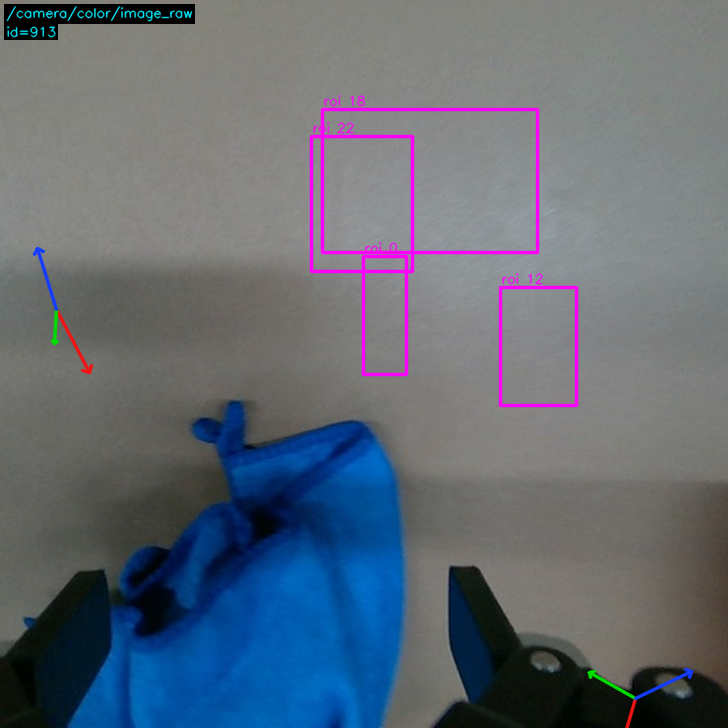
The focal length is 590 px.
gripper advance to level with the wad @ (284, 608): 45 millimeters
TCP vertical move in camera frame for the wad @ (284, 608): down
